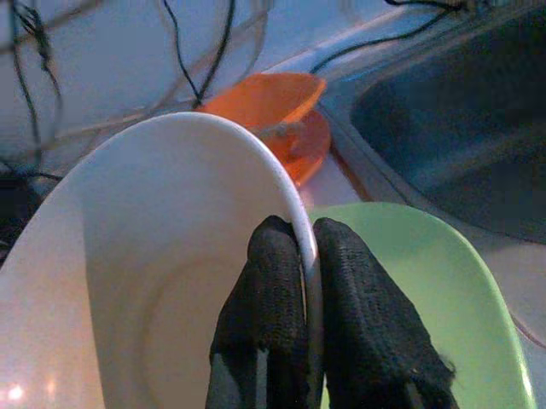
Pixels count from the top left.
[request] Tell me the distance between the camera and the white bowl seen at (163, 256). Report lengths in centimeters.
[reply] 16.8 cm
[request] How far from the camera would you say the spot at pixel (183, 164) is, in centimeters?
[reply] 14.4 cm
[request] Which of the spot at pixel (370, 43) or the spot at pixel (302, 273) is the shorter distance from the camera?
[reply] the spot at pixel (302, 273)
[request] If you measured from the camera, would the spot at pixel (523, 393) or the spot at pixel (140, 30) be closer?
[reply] the spot at pixel (523, 393)
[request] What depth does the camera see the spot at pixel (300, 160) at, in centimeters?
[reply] 31.4 cm
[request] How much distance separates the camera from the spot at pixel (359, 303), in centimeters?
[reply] 6.2 cm
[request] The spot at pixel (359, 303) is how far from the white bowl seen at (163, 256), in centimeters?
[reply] 12.7 cm
